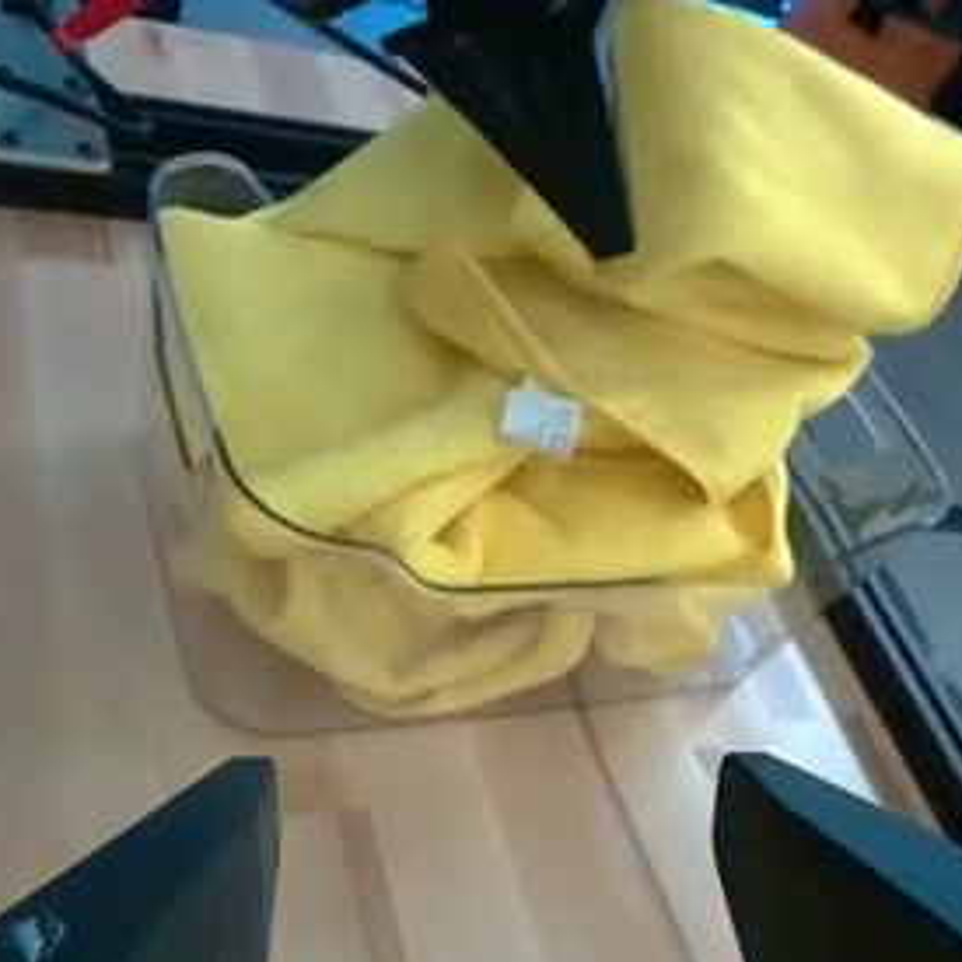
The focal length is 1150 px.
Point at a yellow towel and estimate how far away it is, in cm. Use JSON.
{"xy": [439, 557], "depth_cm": 31.4}
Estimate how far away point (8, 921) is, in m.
0.07
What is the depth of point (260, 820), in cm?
9.1
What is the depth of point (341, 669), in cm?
35.1
